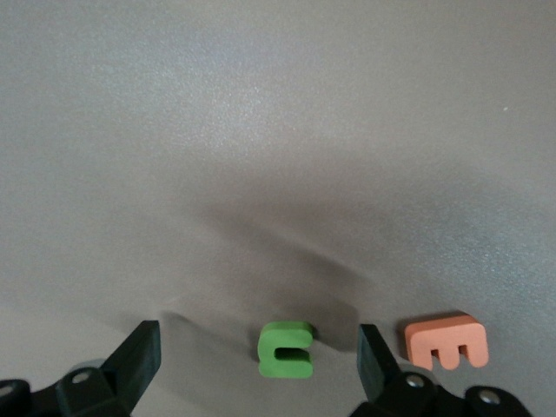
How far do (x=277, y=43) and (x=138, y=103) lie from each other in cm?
6.3

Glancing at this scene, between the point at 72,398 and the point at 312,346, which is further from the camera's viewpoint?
the point at 312,346

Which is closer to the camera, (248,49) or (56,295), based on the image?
(248,49)

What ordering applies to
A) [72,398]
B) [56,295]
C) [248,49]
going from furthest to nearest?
[56,295] → [248,49] → [72,398]

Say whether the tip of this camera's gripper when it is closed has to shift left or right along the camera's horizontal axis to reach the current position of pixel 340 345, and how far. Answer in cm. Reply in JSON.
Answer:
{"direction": "right", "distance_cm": 3.8}

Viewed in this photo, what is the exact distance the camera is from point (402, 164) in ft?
0.457

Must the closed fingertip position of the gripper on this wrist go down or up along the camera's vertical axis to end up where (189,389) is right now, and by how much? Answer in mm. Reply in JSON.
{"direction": "down", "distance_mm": 23}

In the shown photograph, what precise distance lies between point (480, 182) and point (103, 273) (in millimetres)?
170

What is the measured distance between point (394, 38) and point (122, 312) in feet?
0.551

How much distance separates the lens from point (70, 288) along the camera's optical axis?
0.157 meters

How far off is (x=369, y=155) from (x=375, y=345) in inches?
2.97

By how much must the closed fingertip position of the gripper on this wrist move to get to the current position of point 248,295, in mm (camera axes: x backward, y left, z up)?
(12, 4, 24)

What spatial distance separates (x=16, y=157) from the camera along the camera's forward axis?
14.8 centimetres

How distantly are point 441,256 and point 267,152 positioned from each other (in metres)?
0.087

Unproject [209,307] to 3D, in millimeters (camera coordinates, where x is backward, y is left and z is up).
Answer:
(-154, 33, -44)

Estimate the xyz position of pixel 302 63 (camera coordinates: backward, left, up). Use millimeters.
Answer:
(-136, -9, 60)

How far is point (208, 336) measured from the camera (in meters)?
0.156

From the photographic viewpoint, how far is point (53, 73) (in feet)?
0.465

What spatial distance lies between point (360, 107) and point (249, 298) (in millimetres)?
95

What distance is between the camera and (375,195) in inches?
5.59

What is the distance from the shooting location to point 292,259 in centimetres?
14.8

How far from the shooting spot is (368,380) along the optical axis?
13.0cm

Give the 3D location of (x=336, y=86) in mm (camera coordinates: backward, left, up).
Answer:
(-136, -23, 51)

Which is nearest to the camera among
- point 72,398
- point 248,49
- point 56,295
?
point 72,398

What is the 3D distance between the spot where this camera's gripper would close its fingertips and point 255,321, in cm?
1.6

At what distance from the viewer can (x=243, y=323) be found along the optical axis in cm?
15.4
